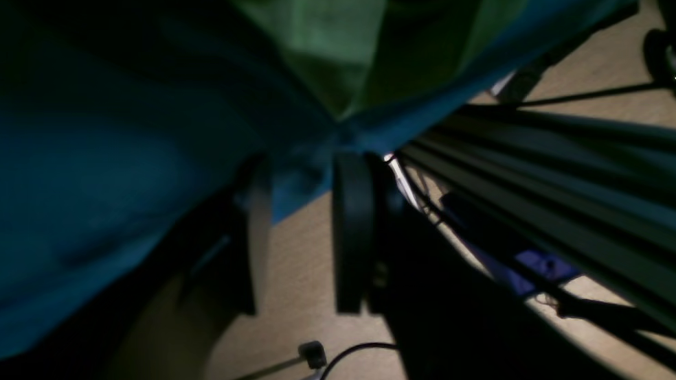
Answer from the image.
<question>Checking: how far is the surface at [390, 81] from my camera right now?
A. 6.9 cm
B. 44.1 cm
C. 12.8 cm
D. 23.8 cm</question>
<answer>C</answer>
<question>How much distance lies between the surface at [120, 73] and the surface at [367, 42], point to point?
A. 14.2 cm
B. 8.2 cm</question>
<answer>B</answer>
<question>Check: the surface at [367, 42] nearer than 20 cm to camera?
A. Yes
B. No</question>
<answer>A</answer>
